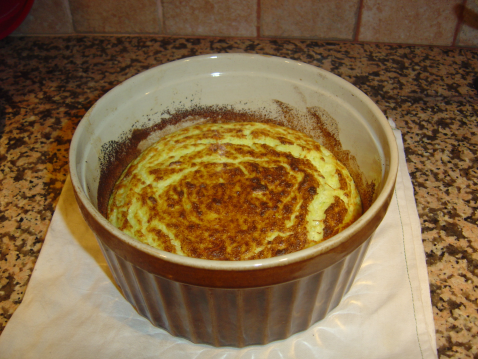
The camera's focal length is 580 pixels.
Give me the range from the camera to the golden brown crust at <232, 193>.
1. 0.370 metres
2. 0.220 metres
1.
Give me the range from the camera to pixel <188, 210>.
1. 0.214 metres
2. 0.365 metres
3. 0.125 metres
2.
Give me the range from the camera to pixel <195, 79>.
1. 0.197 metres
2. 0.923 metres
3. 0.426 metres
3.
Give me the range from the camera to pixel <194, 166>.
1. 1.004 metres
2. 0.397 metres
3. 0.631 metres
2.
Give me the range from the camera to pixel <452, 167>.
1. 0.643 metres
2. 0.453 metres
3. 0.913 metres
2.
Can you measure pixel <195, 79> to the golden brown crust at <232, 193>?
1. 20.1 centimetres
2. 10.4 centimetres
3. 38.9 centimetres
2.
